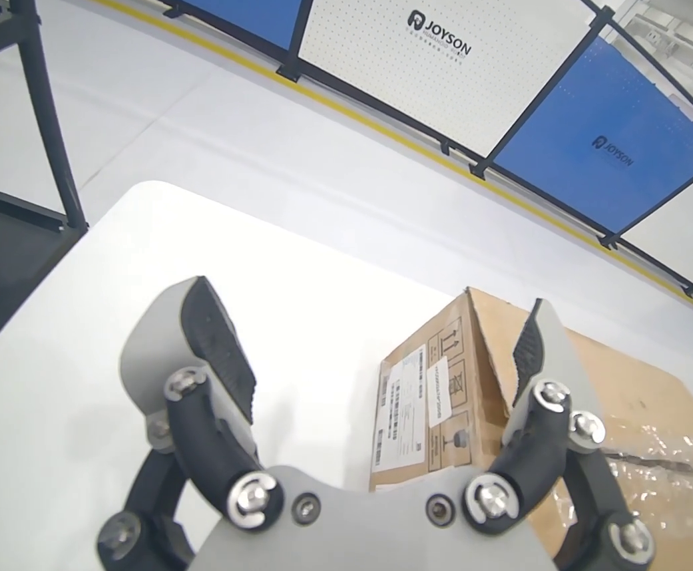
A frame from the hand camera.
(1) Need depth of the spot at pixel <61, 338> from the camera.
Solution: 0.28m, roughly.
(2) does the spot at pixel <54, 19> sit closer to the lens than the spot at pixel <337, 83> does
True or false?
Solution: True.
(3) Estimate the real-world distance between the spot at pixel <337, 83> and the spot at pixel <447, 442>.
Solution: About 2.31m apart.
